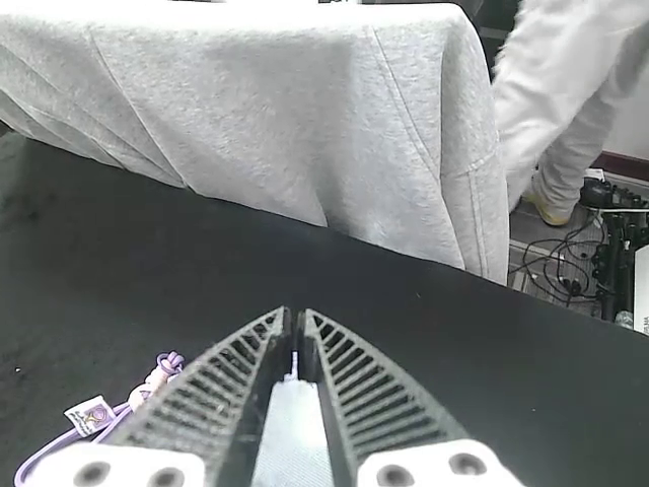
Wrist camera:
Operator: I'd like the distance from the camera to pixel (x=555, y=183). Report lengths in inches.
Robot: 46.7 in from the camera.
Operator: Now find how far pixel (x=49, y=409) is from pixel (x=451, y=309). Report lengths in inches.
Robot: Approximately 13.6 in.
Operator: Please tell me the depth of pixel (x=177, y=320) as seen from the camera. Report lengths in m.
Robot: About 0.413 m.
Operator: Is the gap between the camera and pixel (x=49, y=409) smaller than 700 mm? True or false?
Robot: true
